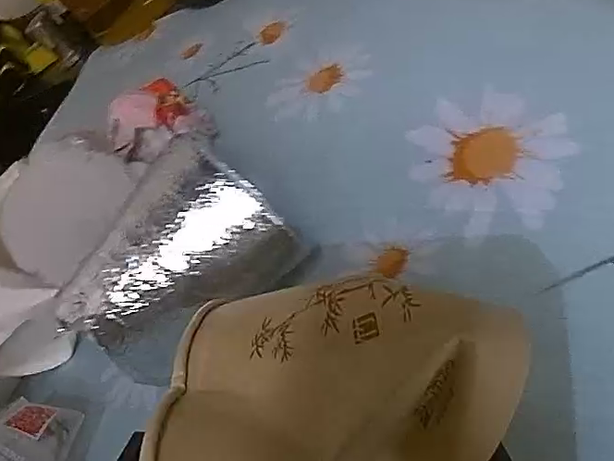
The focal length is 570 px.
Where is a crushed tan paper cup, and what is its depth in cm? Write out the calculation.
Pixel: (313, 404)
Edges: (147, 429), (525, 376)
Size in pixels = √((525 − 147)² + (429 − 376)²) = 382 px
True size ≈ 7.8 cm
Depth = focal length × true size / size in pixels = 570 × 7.8 / 382 = 11.6 cm
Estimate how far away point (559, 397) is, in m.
0.146
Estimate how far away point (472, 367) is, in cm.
10.5
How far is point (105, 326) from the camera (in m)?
0.205
